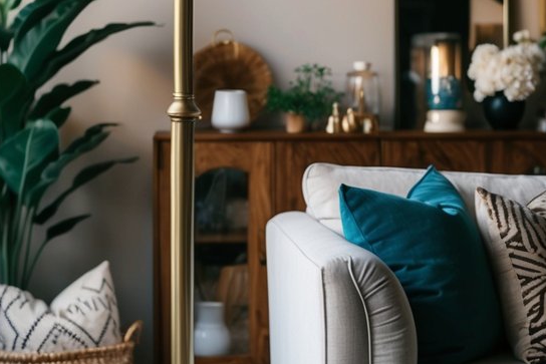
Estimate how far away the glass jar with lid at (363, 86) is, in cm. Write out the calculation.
Endpoints: (365, 61), (365, 115)
Real size: about 17.5 cm
Size in the image = 115 - 61 = 54 px
Focal length: about 1190 px
Depth = focal length * real size / size in the image = 1190 * 17.5 / 54 = 385.6 cm
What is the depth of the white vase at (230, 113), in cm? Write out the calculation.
Endpoints: (230, 89), (230, 132)
Real size: about 13.1 cm
Size in the image = 132 - 89 = 43 px
Depth = focal length * real size / size in the image = 1190 * 13.1 / 43 = 362.5 cm
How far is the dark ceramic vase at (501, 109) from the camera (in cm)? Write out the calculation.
Endpoints: (481, 104), (525, 104)
Real size: about 14.2 cm
Size in the image = 525 - 481 = 44 px
Depth = focal length * real size / size in the image = 1190 * 14.2 / 44 = 384.0 cm
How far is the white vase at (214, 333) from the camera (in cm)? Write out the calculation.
Endpoints: (212, 301), (212, 357)
Real size: about 17.0 cm
Size in the image = 357 - 301 = 56 px
Depth = focal length * real size / size in the image = 1190 * 17.0 / 56 = 361.2 cm
